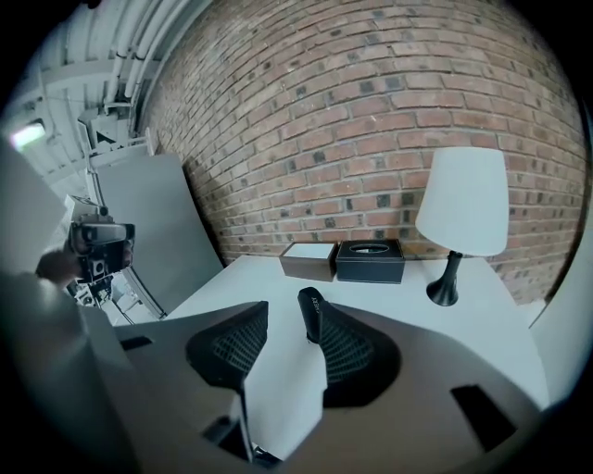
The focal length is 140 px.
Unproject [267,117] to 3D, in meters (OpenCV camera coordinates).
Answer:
(-0.107, -0.443, 0.432)

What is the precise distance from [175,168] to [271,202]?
2.265ft

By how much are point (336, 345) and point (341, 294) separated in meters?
0.37

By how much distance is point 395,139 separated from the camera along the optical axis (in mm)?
308

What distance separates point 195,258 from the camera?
776 millimetres

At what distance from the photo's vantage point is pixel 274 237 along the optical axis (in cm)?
68.5

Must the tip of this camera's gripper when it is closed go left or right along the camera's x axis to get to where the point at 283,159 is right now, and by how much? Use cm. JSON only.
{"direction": "left", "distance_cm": 3.7}

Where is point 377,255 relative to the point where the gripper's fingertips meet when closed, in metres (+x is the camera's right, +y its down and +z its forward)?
(0.251, 0.013, 0.273)

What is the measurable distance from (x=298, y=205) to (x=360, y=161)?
279 millimetres

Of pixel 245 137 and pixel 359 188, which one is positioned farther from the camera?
pixel 245 137

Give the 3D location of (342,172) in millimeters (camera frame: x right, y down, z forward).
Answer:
(153, -202, 424)

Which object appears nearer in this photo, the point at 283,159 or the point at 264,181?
the point at 283,159

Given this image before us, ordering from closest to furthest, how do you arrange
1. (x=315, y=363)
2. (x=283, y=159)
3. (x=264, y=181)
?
1. (x=315, y=363)
2. (x=283, y=159)
3. (x=264, y=181)

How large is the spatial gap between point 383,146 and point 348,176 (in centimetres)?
14.1

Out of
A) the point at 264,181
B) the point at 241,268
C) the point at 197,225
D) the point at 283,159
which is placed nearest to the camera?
the point at 283,159

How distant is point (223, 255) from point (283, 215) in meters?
0.72

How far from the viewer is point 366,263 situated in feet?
1.26

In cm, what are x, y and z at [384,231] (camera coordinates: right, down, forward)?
(31.2, -0.7, 44.4)

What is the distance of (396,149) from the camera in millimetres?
320

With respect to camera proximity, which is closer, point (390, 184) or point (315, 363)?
point (315, 363)

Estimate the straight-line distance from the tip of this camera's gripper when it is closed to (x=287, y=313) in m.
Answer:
0.35

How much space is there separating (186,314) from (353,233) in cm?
76.6

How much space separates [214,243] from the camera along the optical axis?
1008 millimetres

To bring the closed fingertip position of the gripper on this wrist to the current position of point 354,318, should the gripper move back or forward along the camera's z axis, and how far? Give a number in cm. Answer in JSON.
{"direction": "back", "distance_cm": 3.8}

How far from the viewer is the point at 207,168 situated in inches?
27.17

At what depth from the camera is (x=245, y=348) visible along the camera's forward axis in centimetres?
6.7

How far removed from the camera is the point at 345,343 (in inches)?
2.67
